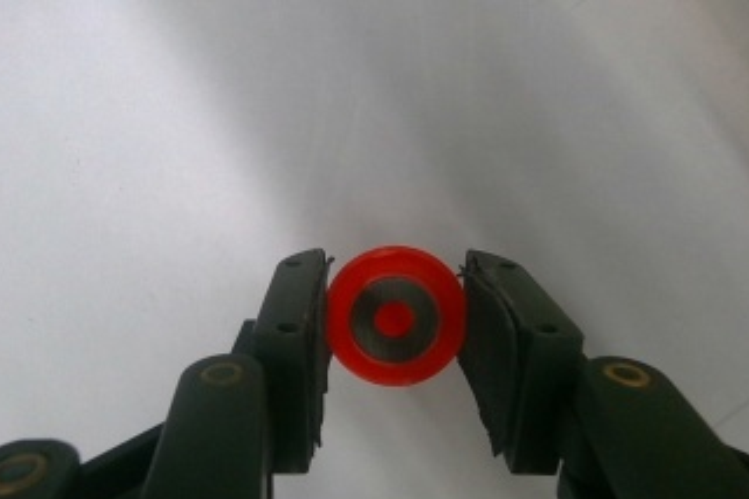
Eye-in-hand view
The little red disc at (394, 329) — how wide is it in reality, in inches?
Around 0.9 in across.

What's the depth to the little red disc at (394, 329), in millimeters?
The little red disc at (394, 329) sits about 90 mm away.

